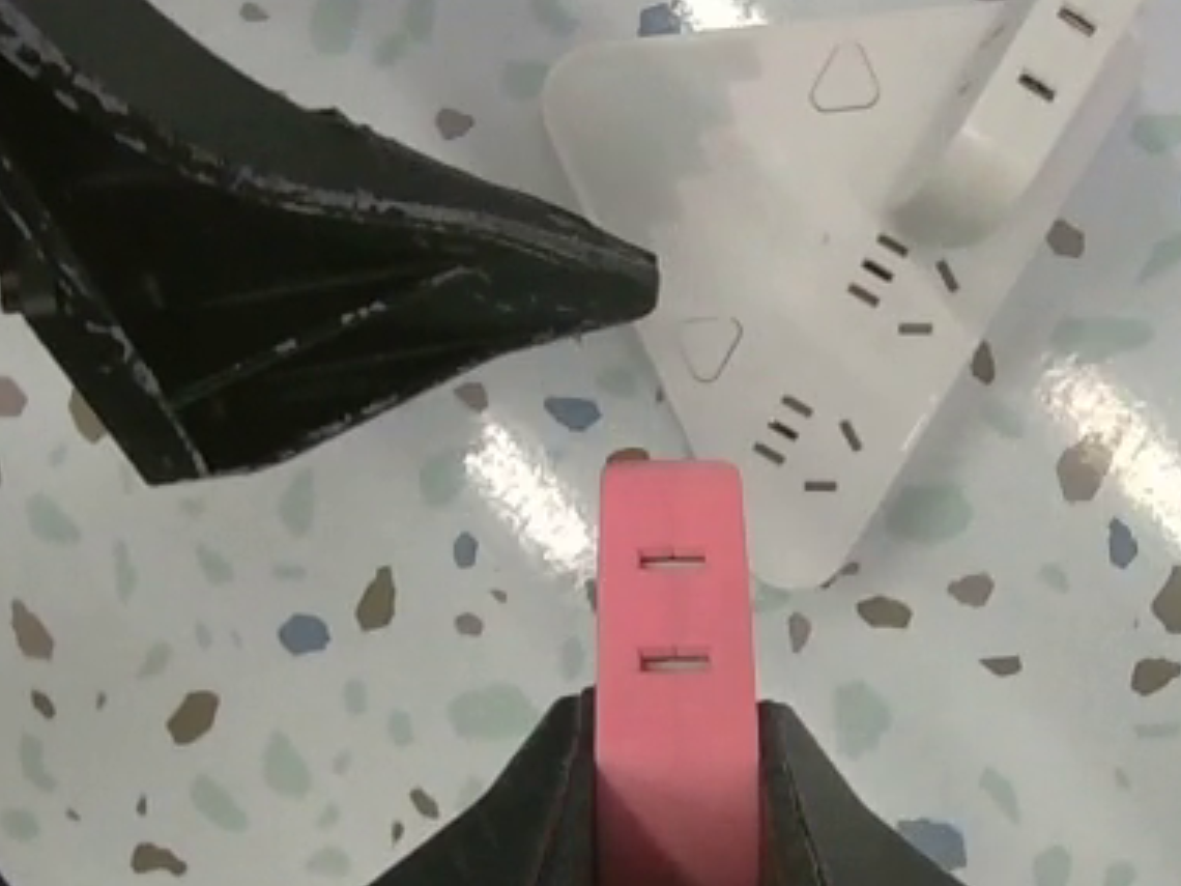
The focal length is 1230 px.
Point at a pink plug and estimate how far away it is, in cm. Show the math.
Position in the image: (672, 592)
Endpoints: (595, 741), (756, 741)
Apparent span = 756 - 595 = 161 px
True span ≈ 1.6 cm
Distance from the camera = focal length * true span / apparent span = 1230 * 1.6 / 161 = 12.2 cm
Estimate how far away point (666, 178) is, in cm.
27.5
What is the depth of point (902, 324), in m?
0.277
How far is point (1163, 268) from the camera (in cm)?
29.4
